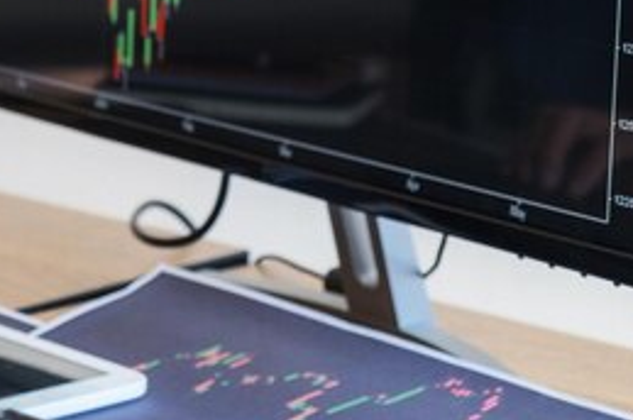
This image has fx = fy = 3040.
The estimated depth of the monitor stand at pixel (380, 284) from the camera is 161.1 centimeters.
